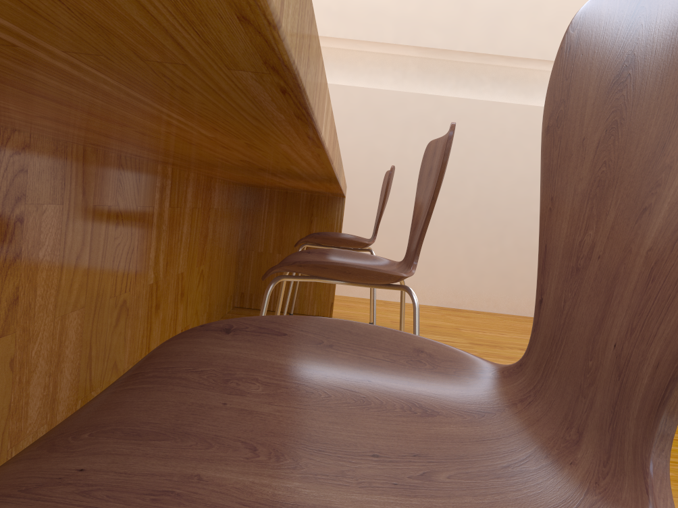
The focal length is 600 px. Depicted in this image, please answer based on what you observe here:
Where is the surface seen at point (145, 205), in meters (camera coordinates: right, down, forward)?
(-0.46, -0.11, 1.41)

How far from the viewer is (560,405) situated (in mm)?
349

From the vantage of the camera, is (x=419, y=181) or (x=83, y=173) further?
(x=419, y=181)

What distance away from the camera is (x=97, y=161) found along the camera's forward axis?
3.69 ft

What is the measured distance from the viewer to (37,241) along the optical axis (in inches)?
37.0

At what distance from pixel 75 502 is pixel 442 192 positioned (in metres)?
3.32

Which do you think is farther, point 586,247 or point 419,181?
point 419,181

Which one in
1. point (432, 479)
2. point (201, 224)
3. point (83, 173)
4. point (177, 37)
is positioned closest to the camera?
point (177, 37)

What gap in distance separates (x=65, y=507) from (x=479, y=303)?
3.40 metres

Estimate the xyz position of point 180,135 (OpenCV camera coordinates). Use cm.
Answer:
(-18, -13, 67)

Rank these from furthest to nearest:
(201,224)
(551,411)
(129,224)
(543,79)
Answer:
(543,79)
(201,224)
(129,224)
(551,411)

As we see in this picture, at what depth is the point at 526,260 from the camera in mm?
3473

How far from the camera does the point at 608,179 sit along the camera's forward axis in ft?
1.24

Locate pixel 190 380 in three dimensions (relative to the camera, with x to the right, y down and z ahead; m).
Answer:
(-0.11, 0.09, 0.42)

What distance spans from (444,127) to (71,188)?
106 inches

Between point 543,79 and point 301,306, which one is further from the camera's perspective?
point 543,79

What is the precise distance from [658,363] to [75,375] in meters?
1.10

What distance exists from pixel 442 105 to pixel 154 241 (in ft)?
7.64

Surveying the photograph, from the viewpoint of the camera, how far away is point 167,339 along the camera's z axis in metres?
1.72

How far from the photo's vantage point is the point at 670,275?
0.27 metres

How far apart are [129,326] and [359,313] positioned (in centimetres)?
168

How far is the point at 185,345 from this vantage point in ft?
1.59

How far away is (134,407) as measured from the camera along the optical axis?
1.21 ft
